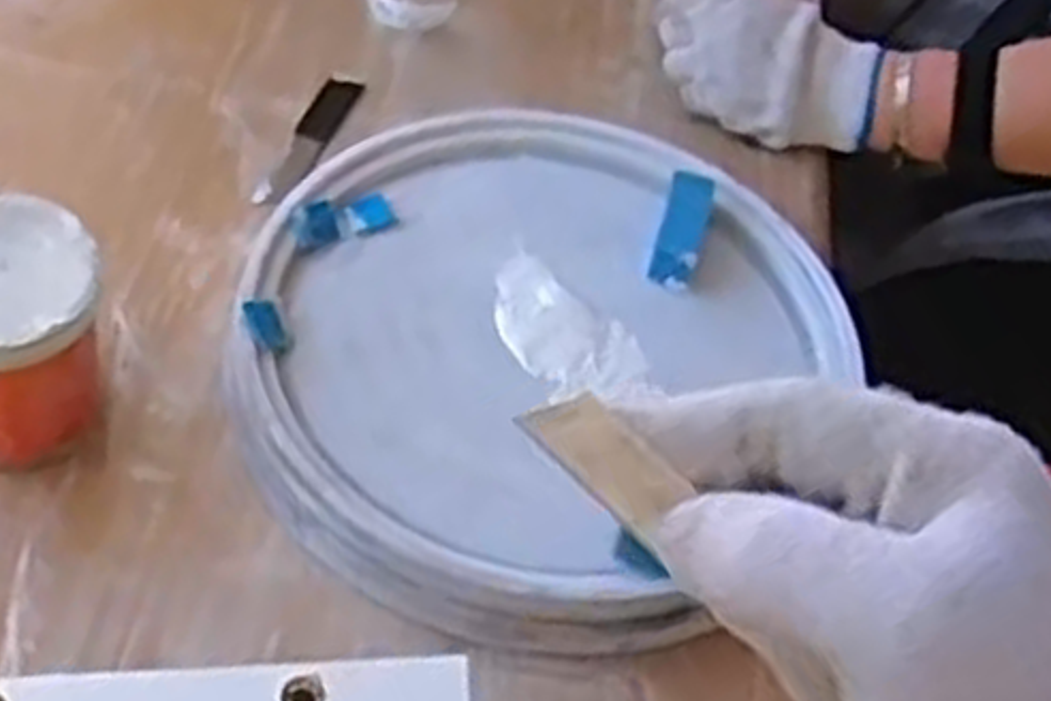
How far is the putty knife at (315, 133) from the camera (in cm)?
87.7
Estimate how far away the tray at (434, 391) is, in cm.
76.1
